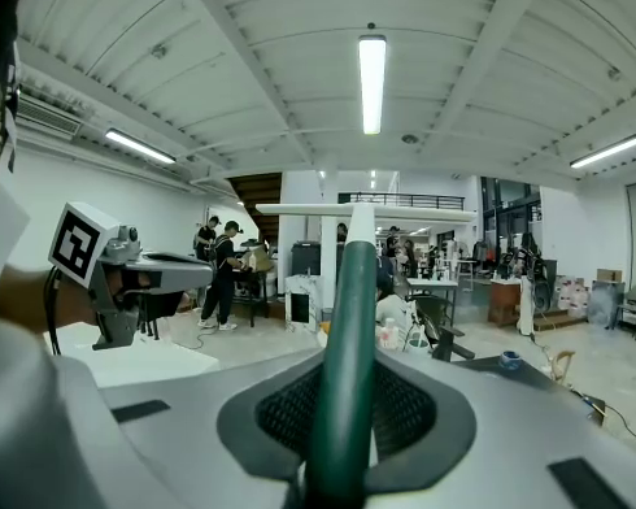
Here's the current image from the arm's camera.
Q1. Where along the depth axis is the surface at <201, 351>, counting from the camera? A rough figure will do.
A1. 2.2m

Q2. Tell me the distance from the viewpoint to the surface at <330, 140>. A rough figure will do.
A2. 2.8m

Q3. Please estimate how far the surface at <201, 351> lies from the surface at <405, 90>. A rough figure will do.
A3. 3.7m

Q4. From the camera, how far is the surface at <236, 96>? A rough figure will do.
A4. 1.8m

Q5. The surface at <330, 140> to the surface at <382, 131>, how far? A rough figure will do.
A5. 0.8m

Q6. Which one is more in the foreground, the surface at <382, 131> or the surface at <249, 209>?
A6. The surface at <382, 131>

